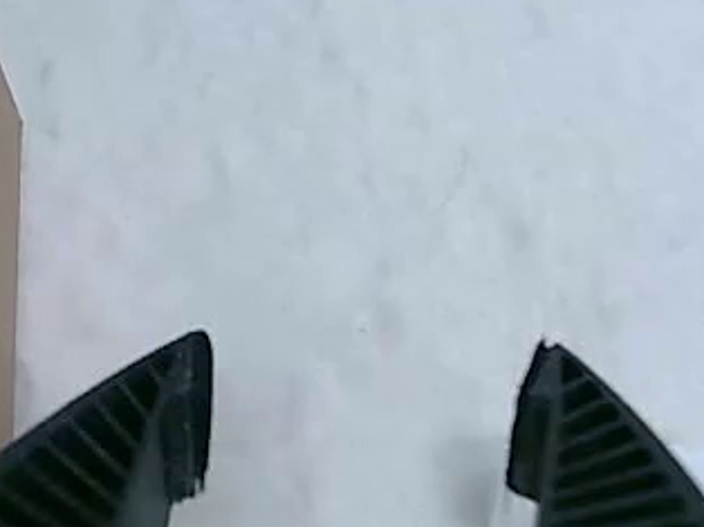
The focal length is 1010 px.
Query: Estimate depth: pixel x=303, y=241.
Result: Its depth is about 221 millimetres.
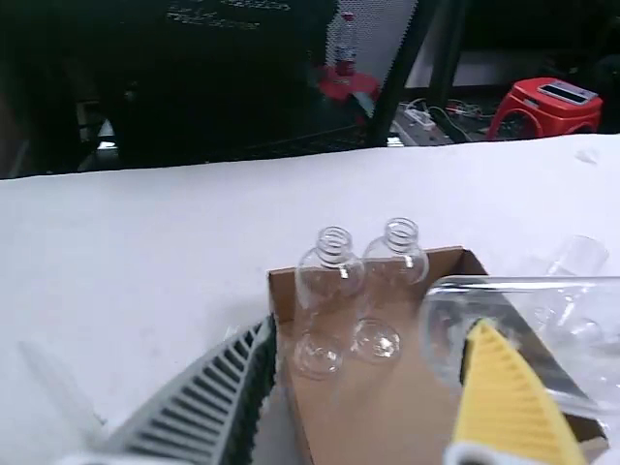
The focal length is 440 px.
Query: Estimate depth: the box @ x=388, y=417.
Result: Its depth is about 282 millimetres.
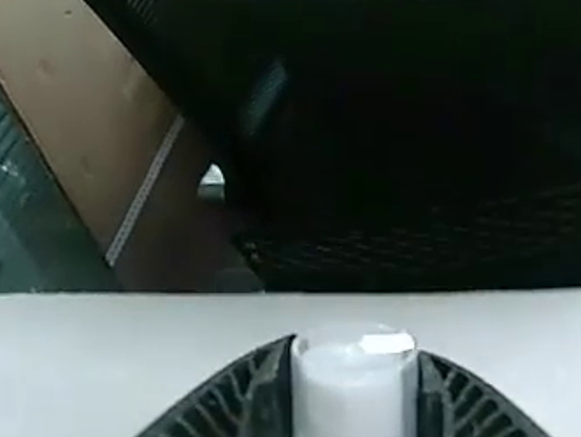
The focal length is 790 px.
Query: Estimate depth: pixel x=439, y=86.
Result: Its depth is about 511 millimetres.
